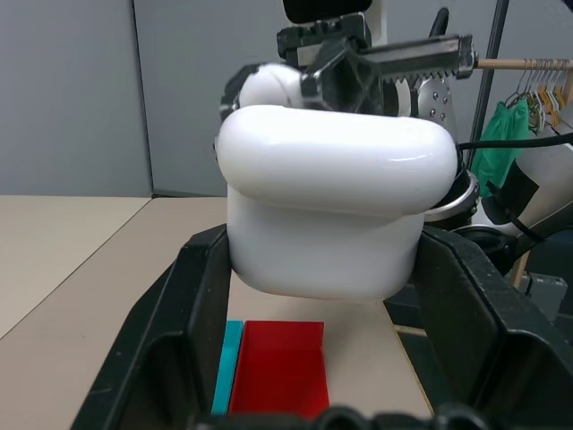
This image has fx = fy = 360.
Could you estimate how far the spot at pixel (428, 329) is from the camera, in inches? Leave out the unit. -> 3.3
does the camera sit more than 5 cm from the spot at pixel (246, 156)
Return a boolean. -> true
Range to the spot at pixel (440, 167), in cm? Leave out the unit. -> 7.1
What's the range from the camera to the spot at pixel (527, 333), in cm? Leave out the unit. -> 5.8
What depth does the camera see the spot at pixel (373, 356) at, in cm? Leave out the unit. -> 31.4
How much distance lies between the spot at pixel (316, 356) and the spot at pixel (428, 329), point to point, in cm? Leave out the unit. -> 25.0
